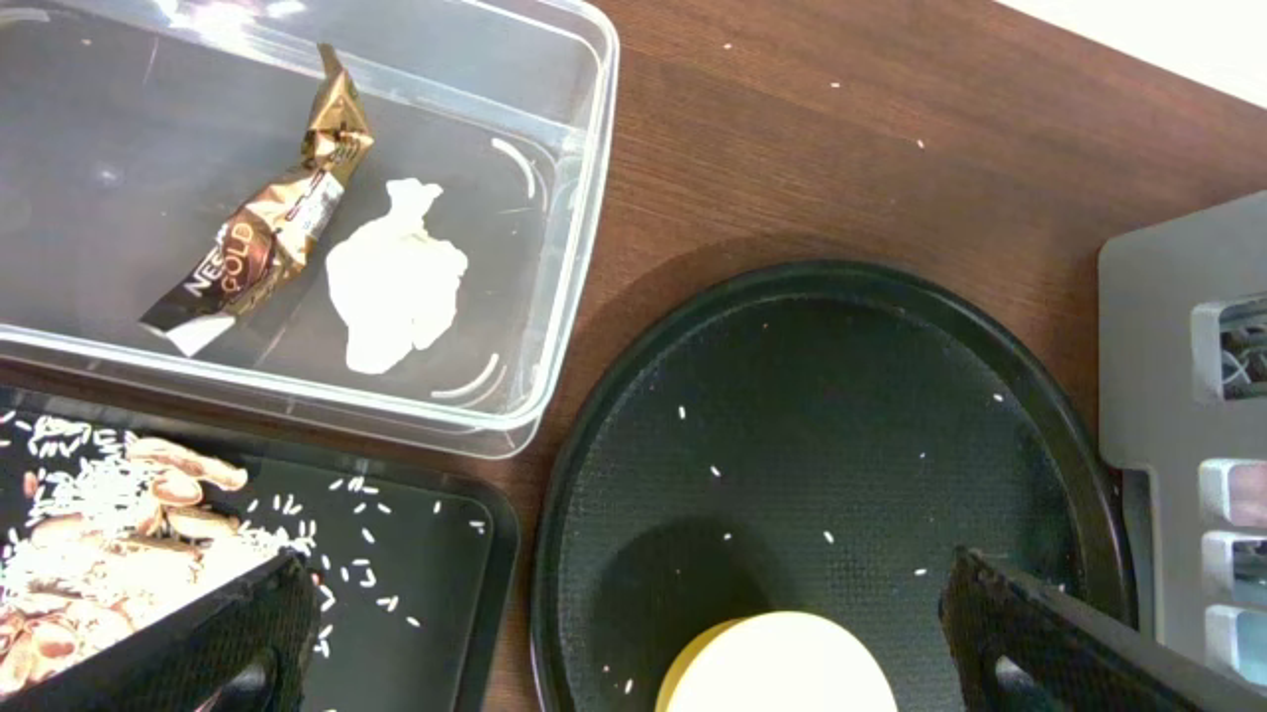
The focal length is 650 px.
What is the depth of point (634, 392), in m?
0.351
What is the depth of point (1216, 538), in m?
0.357
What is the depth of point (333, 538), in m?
0.301
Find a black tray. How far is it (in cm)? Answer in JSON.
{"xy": [881, 426], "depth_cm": 38.6}
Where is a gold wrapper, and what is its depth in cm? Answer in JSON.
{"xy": [270, 230], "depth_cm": 29.3}
